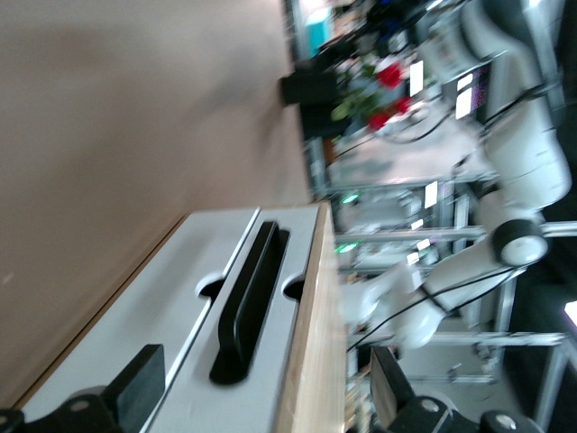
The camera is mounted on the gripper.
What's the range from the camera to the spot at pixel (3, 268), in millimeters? Around 249 millimeters.
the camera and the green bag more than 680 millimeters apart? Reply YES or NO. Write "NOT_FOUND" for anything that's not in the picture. NOT_FOUND
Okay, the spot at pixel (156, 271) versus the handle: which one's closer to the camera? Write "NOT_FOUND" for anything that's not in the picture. The handle.
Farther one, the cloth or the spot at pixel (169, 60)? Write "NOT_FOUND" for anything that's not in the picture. NOT_FOUND
